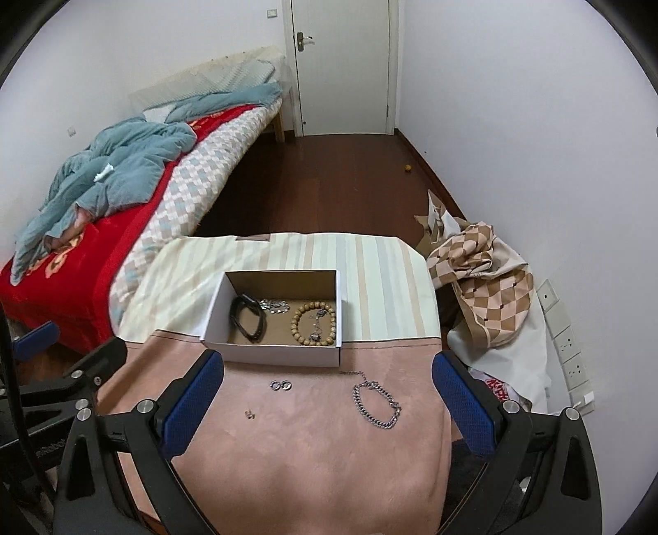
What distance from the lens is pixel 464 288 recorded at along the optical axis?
0.759 metres

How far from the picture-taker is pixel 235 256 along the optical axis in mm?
480

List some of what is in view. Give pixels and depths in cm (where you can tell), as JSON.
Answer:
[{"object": "small silver chain", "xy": [274, 305]}, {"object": "black band", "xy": [247, 317]}, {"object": "tiny stud", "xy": [249, 415], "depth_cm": 29.7}, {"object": "pink cloth", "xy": [321, 444], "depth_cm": 27.2}, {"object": "white cardboard box", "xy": [271, 350], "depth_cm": 29.6}, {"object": "silver chain bracelet", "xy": [376, 405]}]

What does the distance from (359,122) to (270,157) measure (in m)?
0.915

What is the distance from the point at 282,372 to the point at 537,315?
0.772 m

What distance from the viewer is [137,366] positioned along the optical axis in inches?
12.34

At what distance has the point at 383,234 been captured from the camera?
1197 mm

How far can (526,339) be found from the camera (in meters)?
0.585

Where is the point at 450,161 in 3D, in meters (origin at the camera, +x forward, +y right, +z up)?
(1.194, 0.688, 0.663)

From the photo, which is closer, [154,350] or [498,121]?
[154,350]

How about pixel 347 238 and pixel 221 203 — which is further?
pixel 221 203

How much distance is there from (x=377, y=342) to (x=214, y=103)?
1.914 meters

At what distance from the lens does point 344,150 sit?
72.62 inches

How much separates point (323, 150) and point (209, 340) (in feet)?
6.241

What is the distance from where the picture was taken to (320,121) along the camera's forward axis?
2.010 m

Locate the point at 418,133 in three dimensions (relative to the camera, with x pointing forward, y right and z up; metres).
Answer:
(1.580, 0.677, 1.082)

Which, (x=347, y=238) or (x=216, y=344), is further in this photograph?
(x=347, y=238)

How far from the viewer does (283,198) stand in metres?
1.413
